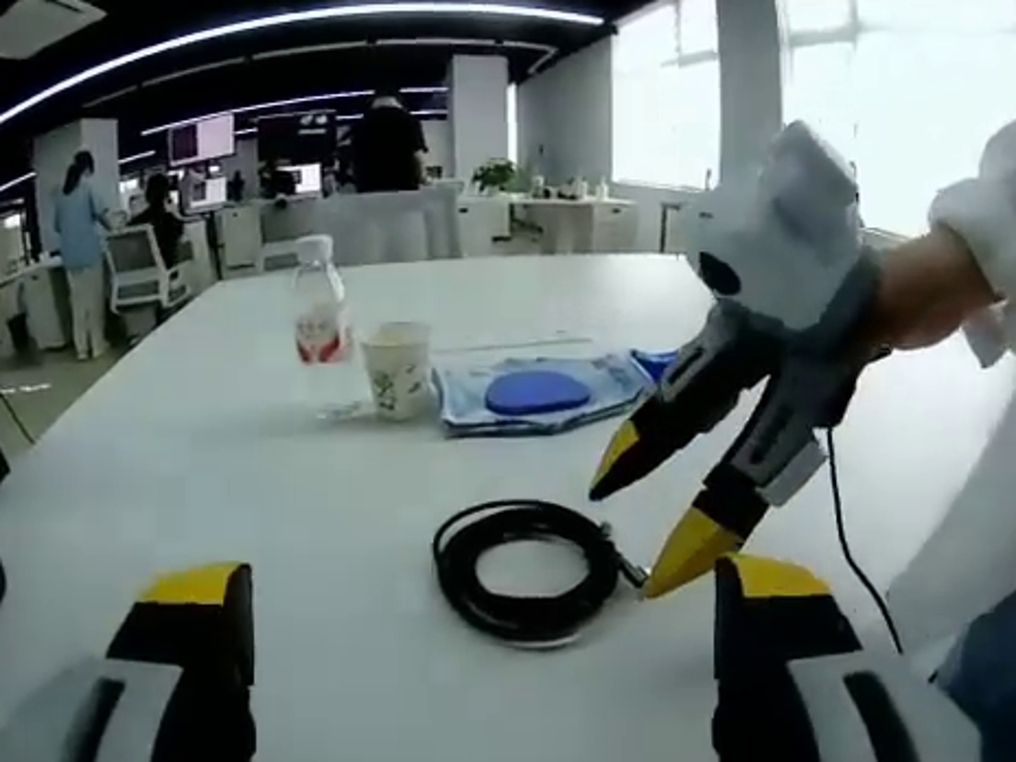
Query: Which of the paper cup at column 397, row 347 or the thin white strip at column 353, row 7 could the wrist camera touch with a longer straight move?
[A] the paper cup
[B] the thin white strip
Result: B
Query: If you cut the picture in two and binned the half without the thin white strip at column 353, row 7, which half, right or left, did you bin?
[A] left
[B] right
Result: B
